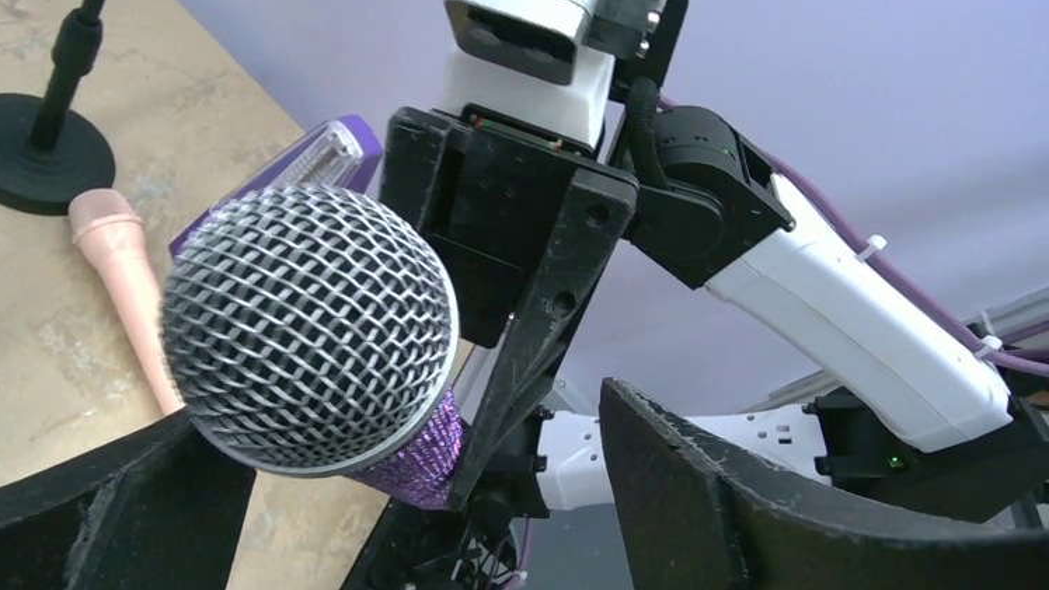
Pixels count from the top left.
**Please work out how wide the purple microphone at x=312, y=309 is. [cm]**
Approximately 4.6 cm.

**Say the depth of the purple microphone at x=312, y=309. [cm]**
Its depth is about 8.7 cm.

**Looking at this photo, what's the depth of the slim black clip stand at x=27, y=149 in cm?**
Somewhere near 45.8 cm.

